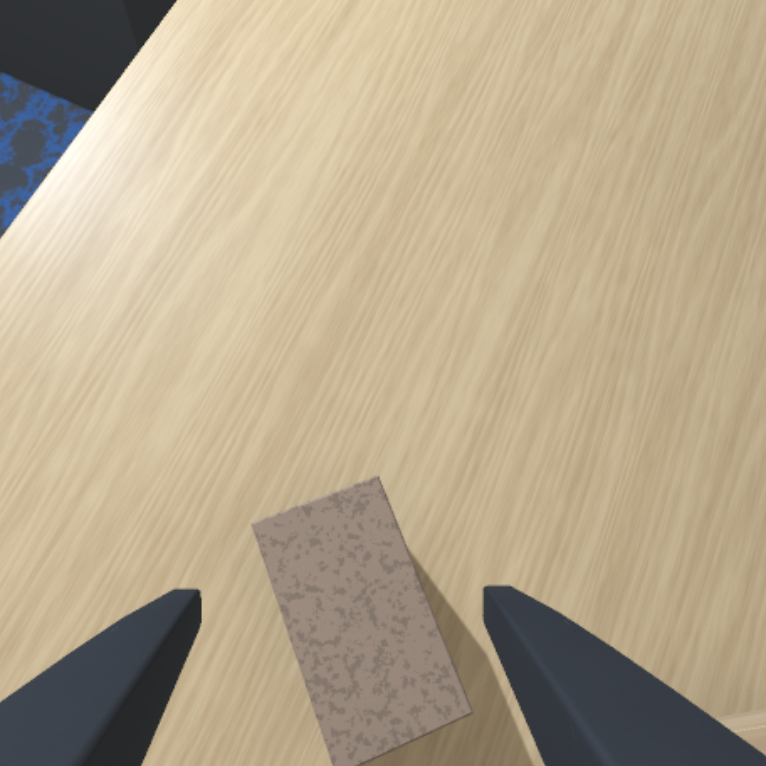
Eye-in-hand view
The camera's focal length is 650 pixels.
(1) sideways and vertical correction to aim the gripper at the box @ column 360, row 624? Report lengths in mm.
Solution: 6 mm to the right, 35 mm down
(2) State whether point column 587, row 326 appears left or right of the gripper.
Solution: right
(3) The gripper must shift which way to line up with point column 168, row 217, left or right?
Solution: left
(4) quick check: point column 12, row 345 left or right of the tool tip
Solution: left
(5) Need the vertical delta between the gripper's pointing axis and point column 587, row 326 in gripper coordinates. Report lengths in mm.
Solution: 66 mm up
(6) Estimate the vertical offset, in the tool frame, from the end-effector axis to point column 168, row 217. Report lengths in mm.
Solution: 119 mm up
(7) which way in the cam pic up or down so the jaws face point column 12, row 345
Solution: up
